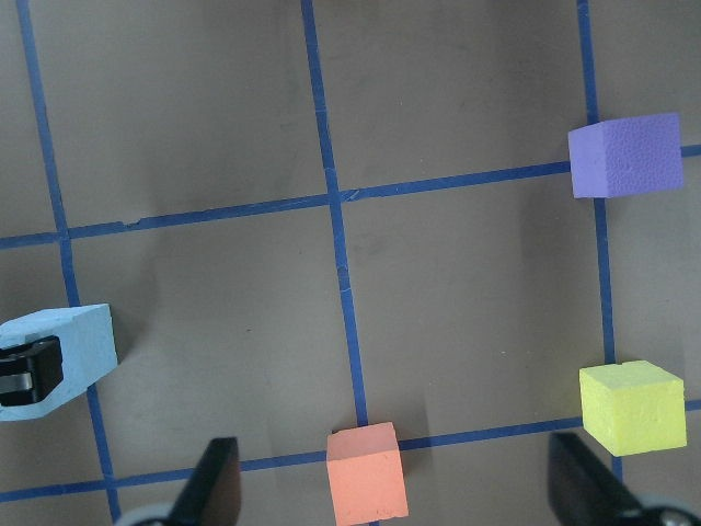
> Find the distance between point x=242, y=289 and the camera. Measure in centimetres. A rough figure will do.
Its depth is about 46 centimeters.
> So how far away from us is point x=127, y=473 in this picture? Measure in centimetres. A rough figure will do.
Close to 48 centimeters.
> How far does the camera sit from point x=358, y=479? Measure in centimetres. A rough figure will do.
It's 42 centimeters away.
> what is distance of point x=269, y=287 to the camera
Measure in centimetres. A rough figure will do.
Estimated at 46 centimeters.
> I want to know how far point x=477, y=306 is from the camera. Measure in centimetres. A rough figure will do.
I'd estimate 47 centimeters.
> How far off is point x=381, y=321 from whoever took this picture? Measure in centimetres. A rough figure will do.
47 centimeters or so.
